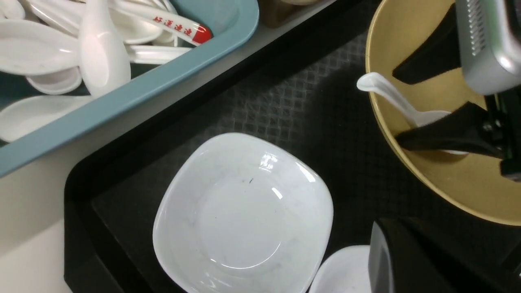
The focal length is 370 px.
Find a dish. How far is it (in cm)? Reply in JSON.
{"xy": [243, 223], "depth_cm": 29.3}
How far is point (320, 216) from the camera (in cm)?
28.7
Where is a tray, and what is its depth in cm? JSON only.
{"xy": [297, 105], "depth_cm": 33.7}
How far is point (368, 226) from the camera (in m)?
0.317
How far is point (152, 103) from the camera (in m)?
0.300
